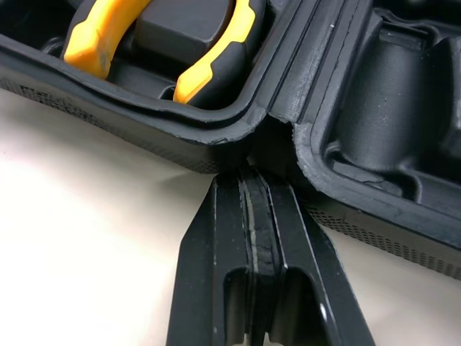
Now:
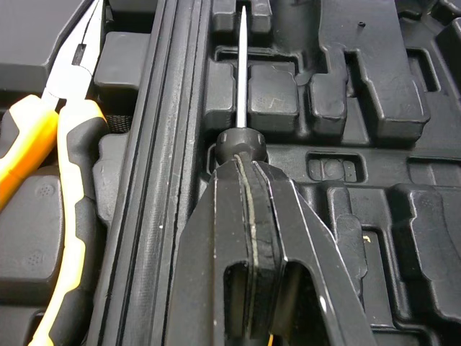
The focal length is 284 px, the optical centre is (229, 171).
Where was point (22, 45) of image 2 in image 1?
out of view
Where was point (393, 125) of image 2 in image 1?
out of view
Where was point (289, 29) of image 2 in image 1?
out of view
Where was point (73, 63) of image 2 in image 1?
out of view
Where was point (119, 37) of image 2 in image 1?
out of view
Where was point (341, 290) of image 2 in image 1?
on the gripper
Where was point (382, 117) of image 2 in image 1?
out of view
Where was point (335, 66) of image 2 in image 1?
out of view
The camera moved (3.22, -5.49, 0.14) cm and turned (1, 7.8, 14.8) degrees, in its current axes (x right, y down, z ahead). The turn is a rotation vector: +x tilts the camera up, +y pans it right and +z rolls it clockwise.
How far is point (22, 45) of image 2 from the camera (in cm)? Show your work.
Match in image 1: out of view, so can't triangulate
Depth ≈ 13.0 cm
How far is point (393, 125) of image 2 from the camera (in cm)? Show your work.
Match in image 1: out of view, so can't triangulate
Depth ≈ 11.7 cm
